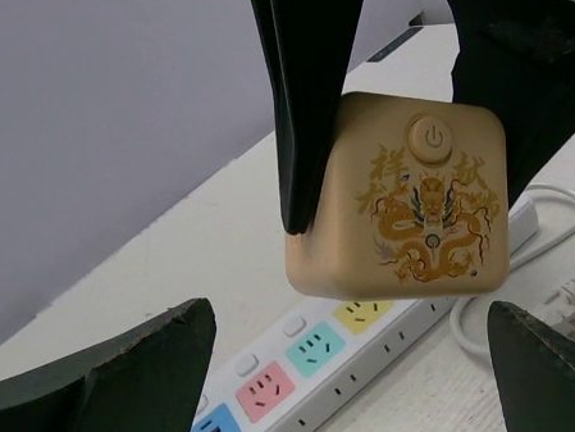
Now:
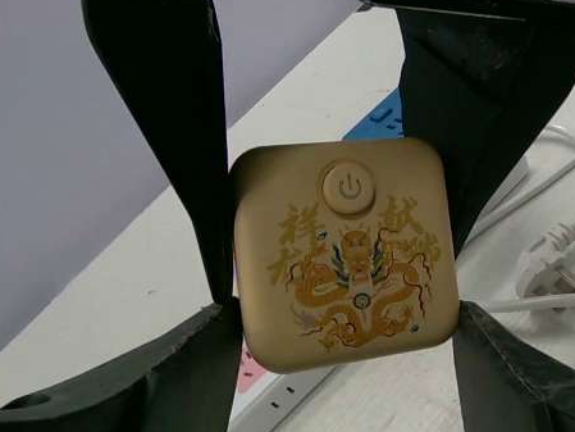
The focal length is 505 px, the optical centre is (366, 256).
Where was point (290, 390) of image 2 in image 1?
[301, 422]
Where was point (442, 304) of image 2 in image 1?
moved
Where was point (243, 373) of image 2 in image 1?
[255, 402]
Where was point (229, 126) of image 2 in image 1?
[235, 157]
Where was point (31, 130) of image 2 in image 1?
[41, 142]
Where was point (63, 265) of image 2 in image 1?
[52, 280]
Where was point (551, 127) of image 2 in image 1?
[560, 189]
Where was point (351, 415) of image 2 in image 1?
out of view
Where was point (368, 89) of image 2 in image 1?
hidden
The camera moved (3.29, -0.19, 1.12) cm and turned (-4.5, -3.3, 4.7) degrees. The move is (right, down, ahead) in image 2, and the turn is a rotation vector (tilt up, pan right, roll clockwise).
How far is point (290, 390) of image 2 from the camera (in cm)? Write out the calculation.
Same point in image 1: (301, 422)
Lens distortion: small
Without the rotation = (301, 422) rotated by (4.5, 3.3, -4.7) degrees = (343, 382)
Disparity in x = 343 - 290 = 53 px
Pixels from centre = 343 - 366 = -23 px
Depth = (focal length · move right - pixels from centre · move ahead) / disparity = (505 · 3.29 - (-23) · 1.12) / 53 = (1661.45 - (-25.76)) / 53 = 1687.21 / 53 = 31.8 cm
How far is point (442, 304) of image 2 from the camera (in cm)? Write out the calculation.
Same point in image 1: it moved, so can't triangulate
Depth by eye ≈ 13.2 cm
